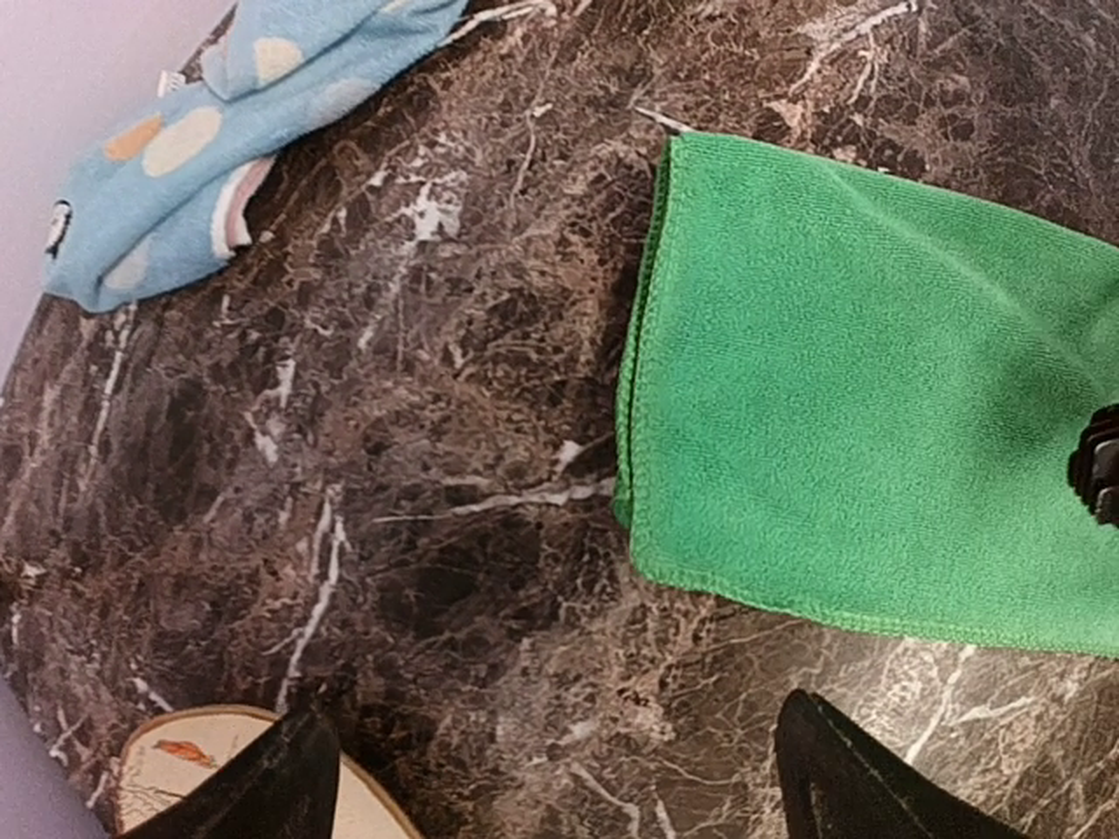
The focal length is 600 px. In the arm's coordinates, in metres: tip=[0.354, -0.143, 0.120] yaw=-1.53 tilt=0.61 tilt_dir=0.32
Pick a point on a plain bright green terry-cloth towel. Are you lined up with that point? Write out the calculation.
Plain bright green terry-cloth towel: pixel (871, 359)
Going straight down, the gripper lands at: (617, 631)
Offset right in the picture ≈ 0.088 m
Offset up in the picture ≈ 0.086 m
Picture right, in the arm's axes = (cos(yaw), sin(yaw)) = (cos(-1.53), sin(-1.53)) = (0.041, -0.999)
Picture up, in the arm's axes = (-sin(yaw), cos(yaw)) = (0.999, 0.041)
Move = offset right · picture right + offset up · picture up = 0.088 · (0.041, -0.999) + 0.086 · (0.999, 0.041) = (0.090, -0.084) m
New position = tip + move = (0.354, -0.143) + (0.090, -0.084) = (0.444, -0.227) m
Length of the move = √(0.090² + (-0.084)²) = 0.123 m
Lined up (within 0.02 m)? 0.123 ≥ 0.02, so no
